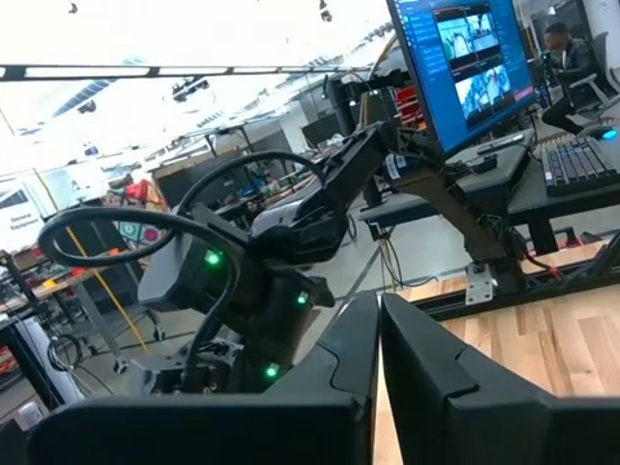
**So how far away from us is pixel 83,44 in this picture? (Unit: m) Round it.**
4.3 m

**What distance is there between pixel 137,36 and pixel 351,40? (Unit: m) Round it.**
2.4 m

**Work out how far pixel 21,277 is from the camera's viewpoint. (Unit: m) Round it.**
3.0 m

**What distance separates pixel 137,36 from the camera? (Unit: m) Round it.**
4.6 m

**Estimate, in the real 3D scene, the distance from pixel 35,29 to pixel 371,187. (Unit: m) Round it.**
4.3 m

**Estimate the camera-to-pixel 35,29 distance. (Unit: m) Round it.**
4.1 m

